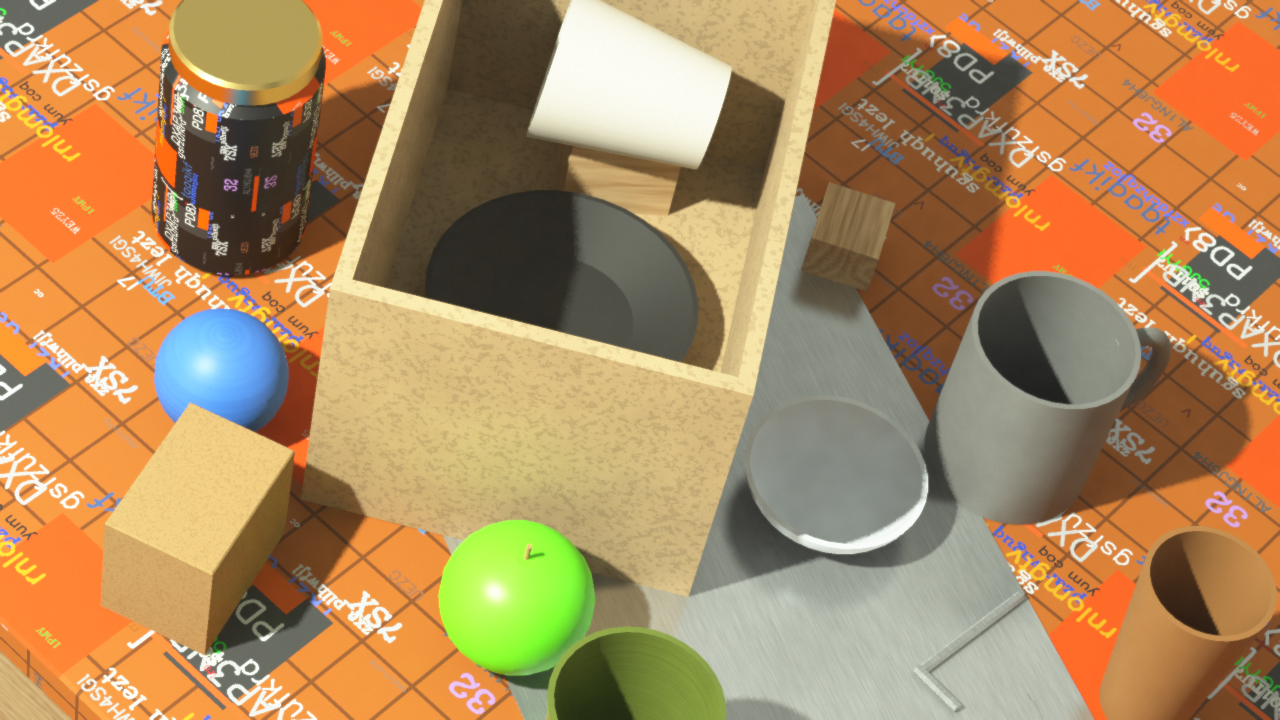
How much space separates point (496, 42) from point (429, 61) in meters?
0.145

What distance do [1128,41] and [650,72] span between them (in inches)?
14.96

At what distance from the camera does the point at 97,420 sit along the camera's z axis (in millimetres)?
1563

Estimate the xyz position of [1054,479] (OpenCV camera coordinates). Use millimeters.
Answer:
(212, 61, 1588)

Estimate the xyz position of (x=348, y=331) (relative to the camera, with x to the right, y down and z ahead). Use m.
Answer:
(-0.135, -0.013, 1.442)

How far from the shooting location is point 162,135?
5.160 feet

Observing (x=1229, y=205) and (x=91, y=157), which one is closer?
(x=91, y=157)

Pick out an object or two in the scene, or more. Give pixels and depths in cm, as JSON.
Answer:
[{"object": "jar", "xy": [237, 132], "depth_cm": 153.6}, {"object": "cup", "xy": [1203, 599], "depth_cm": 152.7}]

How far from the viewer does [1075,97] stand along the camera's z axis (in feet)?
5.953

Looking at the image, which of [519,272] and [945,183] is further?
[945,183]

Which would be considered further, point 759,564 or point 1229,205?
point 1229,205

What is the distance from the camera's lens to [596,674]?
143.5 centimetres

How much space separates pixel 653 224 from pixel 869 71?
187 millimetres

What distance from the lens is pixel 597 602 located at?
1.545 metres

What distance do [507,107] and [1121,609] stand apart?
0.441 meters

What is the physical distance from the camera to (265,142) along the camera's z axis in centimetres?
154.6

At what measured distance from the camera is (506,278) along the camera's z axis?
5.403 ft

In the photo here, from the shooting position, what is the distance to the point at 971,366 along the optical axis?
1.560 metres
